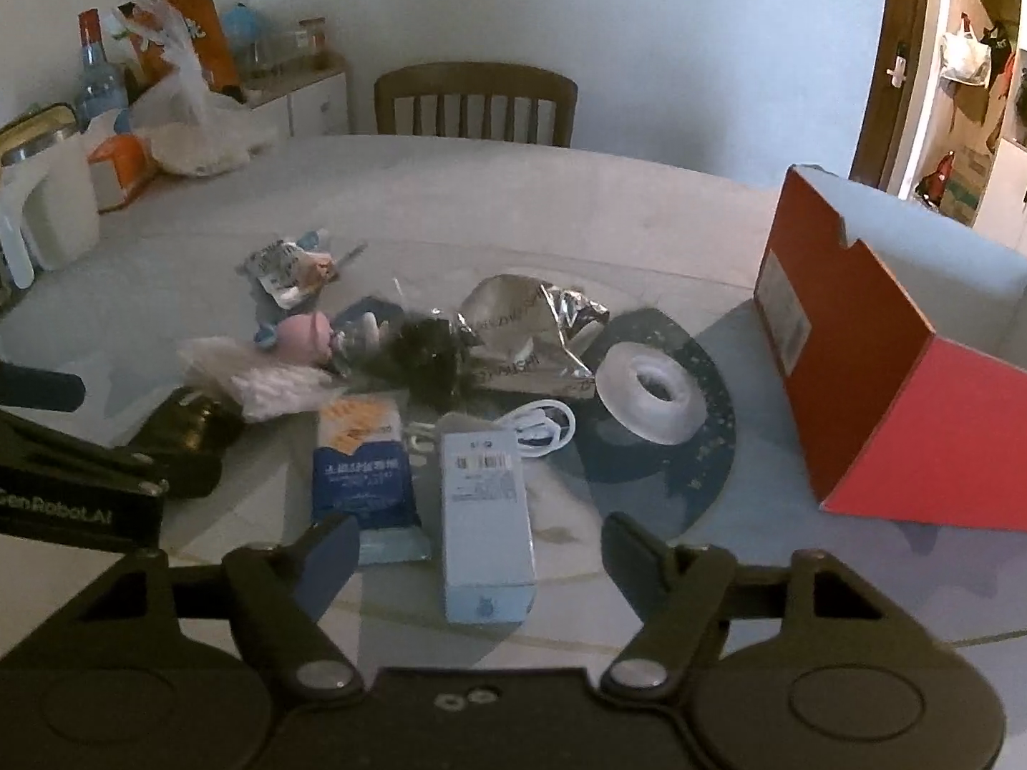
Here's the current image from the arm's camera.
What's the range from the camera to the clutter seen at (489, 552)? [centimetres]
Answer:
That's 17.0 centimetres.
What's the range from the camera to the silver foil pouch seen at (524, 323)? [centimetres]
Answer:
That's 27.5 centimetres.
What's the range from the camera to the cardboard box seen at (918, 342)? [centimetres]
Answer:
That's 15.0 centimetres.
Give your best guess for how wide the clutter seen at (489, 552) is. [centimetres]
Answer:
I'd put it at 3.0 centimetres.
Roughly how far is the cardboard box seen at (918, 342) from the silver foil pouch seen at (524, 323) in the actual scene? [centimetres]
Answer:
It's about 19.0 centimetres.
